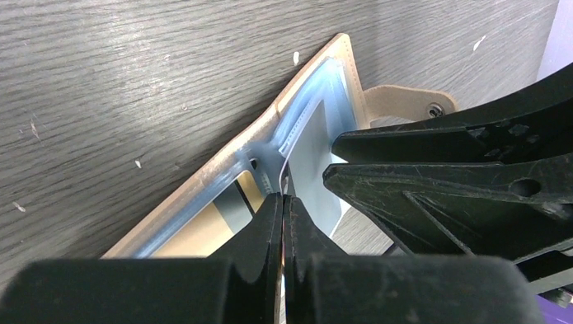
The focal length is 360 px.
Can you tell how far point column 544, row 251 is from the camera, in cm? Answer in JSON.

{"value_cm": 13.6}

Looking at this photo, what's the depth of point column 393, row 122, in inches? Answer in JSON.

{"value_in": 9.4}

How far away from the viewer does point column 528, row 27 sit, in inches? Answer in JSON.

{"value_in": 16.2}

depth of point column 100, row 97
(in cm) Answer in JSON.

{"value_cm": 10.5}

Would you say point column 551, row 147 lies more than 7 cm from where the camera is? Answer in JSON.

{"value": true}

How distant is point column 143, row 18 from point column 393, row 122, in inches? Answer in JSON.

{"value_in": 7.0}

